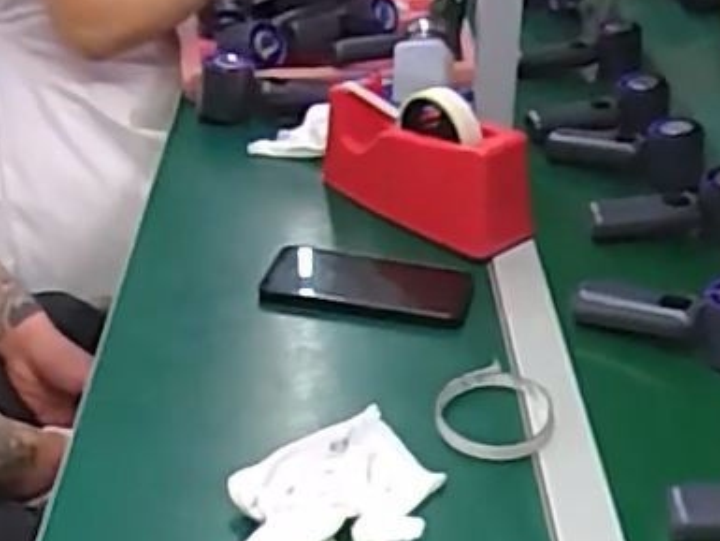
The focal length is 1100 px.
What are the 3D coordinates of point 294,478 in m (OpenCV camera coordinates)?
(-0.038, 0.122, 0.647)

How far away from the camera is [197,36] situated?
1222mm

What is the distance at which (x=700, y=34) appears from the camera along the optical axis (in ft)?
4.614

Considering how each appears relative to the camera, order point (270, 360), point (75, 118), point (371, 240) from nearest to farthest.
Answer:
point (270, 360) < point (371, 240) < point (75, 118)

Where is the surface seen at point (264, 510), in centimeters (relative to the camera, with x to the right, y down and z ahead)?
(-5.4, 13.8, 63.6)

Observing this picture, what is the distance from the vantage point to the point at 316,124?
1.039 meters

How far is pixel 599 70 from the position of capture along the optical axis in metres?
1.234

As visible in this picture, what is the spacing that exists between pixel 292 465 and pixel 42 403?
17.87 inches

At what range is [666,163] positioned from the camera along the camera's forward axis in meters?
1.012

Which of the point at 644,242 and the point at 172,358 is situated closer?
the point at 172,358

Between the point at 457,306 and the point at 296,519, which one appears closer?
the point at 296,519

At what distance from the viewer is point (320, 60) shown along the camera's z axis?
1125 mm

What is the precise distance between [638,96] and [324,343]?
477 millimetres

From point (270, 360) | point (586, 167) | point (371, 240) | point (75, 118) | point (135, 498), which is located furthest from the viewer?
point (75, 118)

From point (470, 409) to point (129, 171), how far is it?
0.602 metres

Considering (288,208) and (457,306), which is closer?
(457,306)

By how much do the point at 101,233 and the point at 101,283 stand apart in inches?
2.14

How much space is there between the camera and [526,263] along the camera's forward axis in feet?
2.882

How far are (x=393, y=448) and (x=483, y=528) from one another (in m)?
0.080

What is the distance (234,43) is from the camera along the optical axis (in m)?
1.164

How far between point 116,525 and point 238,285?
25.6 cm

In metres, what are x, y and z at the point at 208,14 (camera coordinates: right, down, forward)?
(-0.163, -0.278, 1.219)

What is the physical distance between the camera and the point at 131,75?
127.0cm
